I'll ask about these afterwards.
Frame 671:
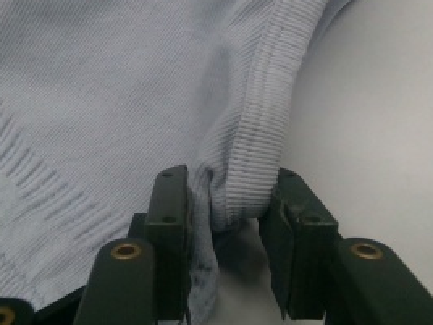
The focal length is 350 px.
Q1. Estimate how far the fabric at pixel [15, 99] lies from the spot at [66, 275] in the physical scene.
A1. The spot at [66, 275] and the fabric at pixel [15, 99] sit about 7.7 centimetres from each other.

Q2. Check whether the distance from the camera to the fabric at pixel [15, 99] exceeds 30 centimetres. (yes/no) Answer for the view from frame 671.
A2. No

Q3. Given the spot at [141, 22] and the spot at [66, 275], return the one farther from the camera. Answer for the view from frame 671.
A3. Looking at the spot at [141, 22] and the spot at [66, 275], the one further back is the spot at [141, 22].

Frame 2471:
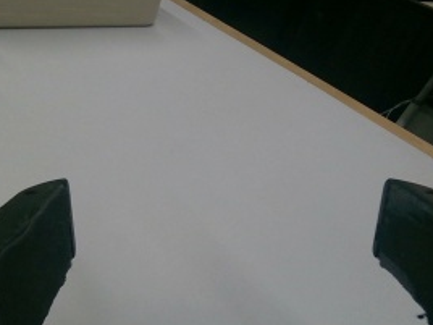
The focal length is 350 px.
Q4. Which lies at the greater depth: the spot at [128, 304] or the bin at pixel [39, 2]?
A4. From the camera's viewpoint, the farther of the spot at [128, 304] and the bin at pixel [39, 2] is the bin at pixel [39, 2].

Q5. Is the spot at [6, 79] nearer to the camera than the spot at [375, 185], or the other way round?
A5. Of the spot at [375, 185] and the spot at [6, 79], the camera is closer to the spot at [6, 79].

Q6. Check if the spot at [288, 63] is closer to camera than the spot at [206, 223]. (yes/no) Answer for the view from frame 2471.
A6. No

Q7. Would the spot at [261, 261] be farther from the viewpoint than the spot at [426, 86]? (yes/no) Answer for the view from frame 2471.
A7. No

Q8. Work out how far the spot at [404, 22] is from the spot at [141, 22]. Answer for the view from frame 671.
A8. In the real scene, the spot at [404, 22] and the spot at [141, 22] are separated by 11.6 centimetres, point to point.

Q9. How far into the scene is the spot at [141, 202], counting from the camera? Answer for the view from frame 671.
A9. The depth of the spot at [141, 202] is 10.2 centimetres.

